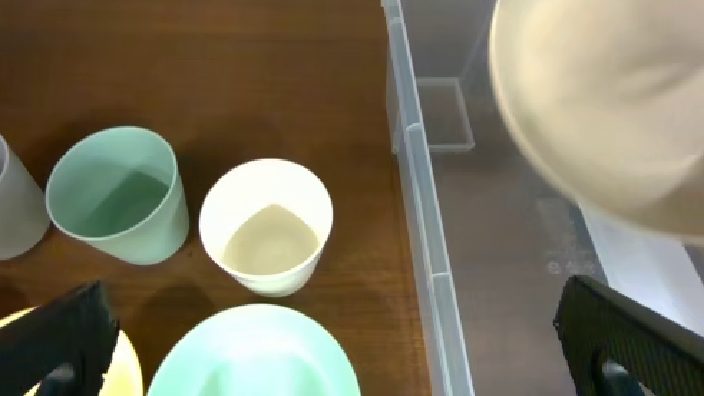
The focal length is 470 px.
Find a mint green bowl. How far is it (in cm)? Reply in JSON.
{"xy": [258, 352], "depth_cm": 30.5}
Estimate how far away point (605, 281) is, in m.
0.346
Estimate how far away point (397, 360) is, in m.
0.313
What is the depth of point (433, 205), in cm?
22.4
